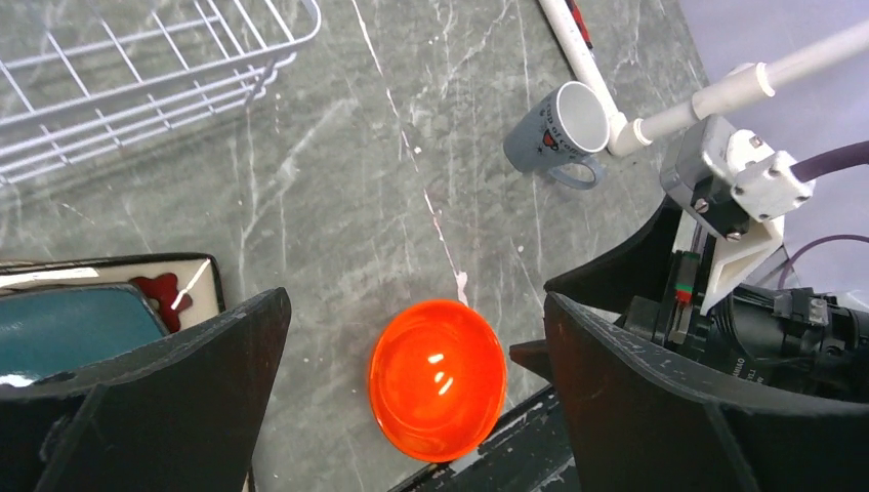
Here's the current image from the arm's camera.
> what is distance of the grey ceramic mug near column 560, row 133 to the camera
(A) 38.8 cm (B) 23.9 cm
A
> If the hand keeps moving straight where it points, how far until the fingertips are level with the orange bowl near column 439, row 366?
(A) 11.8 cm (B) 6.6 cm (C) 3.7 cm (D) 2.1 cm
B
> Operator question: is the grey ceramic mug near column 560, row 133 to the gripper's left in this view?
(A) No (B) Yes
A
